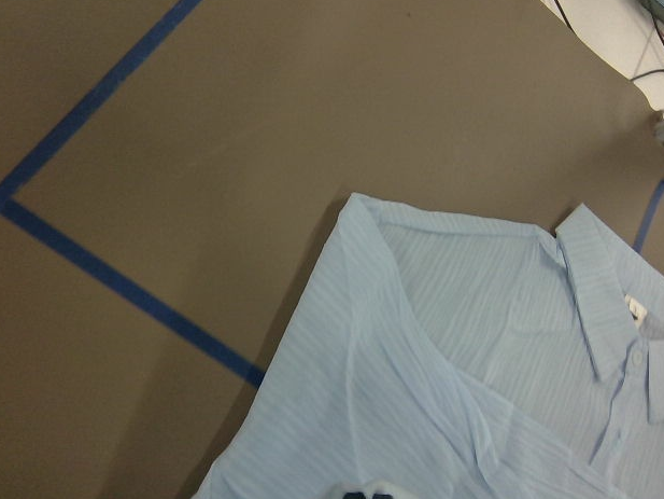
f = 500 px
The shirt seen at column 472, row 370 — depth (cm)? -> roughly 35 cm
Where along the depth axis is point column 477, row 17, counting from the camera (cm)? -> roughly 42 cm
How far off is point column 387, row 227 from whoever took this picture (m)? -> roughly 0.35 m
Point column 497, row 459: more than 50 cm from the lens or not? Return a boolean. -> false
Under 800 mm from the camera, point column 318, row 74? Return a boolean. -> true
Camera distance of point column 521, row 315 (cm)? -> roughly 37 cm
